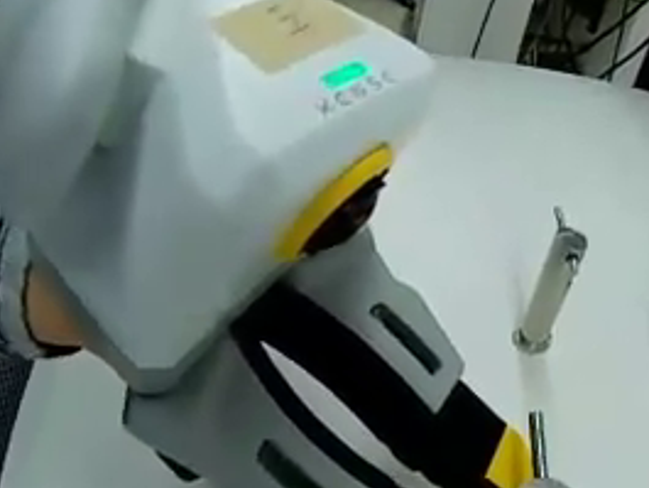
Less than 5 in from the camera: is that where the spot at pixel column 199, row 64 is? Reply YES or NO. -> YES
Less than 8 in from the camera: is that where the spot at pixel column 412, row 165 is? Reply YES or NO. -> NO
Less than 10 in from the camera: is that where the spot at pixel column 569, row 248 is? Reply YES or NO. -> YES
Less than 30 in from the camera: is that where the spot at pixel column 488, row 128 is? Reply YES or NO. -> YES
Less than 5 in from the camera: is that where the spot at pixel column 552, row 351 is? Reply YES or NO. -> NO
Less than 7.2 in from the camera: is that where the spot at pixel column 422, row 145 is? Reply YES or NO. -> NO
